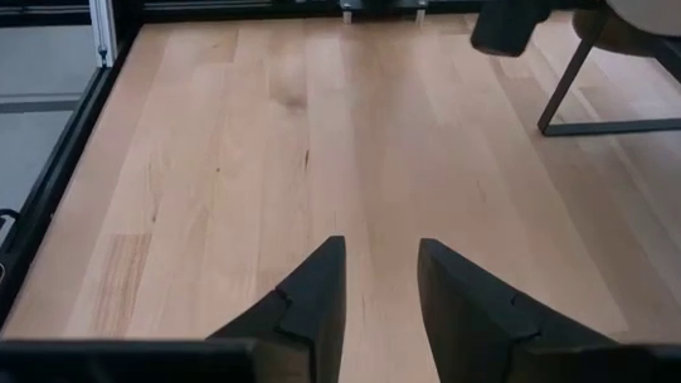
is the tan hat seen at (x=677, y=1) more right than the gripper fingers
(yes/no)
yes
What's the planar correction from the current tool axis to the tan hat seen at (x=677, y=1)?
right by 21.6 centimetres, up by 8.3 centimetres
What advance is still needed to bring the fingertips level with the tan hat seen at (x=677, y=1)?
20.8 centimetres
